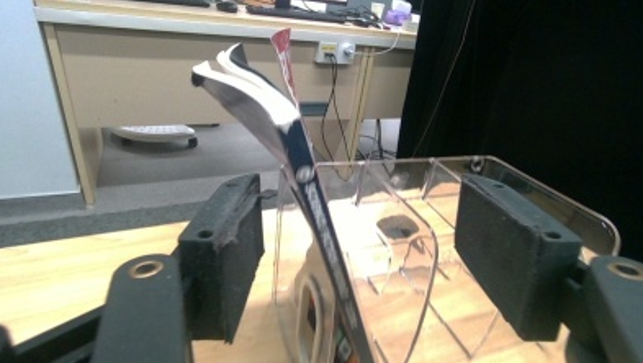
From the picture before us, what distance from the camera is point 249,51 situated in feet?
4.53

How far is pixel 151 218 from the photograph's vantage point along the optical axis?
1396 millimetres

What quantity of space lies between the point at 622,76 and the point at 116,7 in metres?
1.58

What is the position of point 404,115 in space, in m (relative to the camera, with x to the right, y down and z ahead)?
(0.396, -0.314, 1.683)

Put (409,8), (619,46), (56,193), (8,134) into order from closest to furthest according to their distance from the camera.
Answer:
(619,46) < (8,134) < (56,193) < (409,8)

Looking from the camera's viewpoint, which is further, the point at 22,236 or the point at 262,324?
the point at 22,236

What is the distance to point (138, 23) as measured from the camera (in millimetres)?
1163

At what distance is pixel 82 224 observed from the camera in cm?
130.7

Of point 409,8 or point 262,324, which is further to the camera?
point 409,8

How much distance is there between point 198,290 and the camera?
0.246ft

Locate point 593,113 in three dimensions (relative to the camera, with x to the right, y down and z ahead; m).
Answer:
(0.871, -0.218, 1.126)

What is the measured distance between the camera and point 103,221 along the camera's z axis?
1340 millimetres

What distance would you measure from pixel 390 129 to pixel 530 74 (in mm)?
1008

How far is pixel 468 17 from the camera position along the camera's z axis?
4.549 feet

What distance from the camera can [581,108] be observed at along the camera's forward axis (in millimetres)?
1165

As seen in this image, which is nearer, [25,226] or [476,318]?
[476,318]

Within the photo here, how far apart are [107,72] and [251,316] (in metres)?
1.23

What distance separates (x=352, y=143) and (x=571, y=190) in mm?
972

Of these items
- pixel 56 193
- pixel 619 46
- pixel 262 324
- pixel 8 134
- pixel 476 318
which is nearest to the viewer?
pixel 262 324

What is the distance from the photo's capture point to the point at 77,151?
1.30m

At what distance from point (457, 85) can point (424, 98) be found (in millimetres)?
156

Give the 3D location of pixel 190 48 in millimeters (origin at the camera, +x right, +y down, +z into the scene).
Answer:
(-475, -485, 1285)

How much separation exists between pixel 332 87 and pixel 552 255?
163.5cm
